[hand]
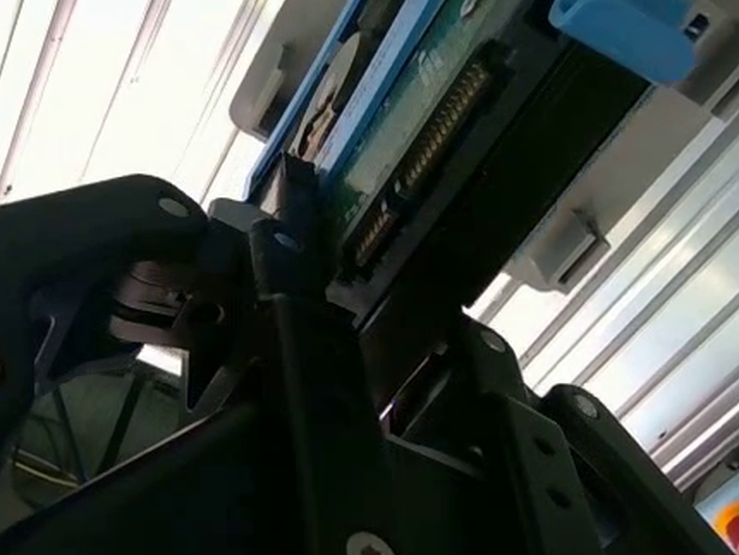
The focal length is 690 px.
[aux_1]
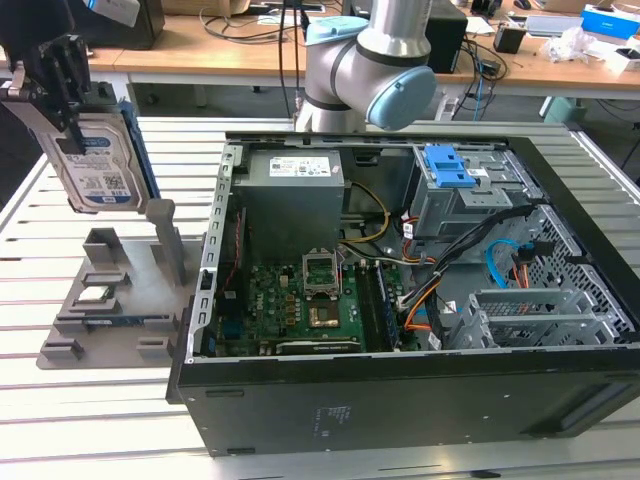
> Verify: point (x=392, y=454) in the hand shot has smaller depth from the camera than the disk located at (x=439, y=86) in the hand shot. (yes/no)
yes
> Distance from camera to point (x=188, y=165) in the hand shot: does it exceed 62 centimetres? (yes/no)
no
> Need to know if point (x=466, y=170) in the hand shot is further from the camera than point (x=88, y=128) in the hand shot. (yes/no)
no
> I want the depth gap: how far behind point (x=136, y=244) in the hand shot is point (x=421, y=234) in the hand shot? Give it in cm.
2.1 centimetres
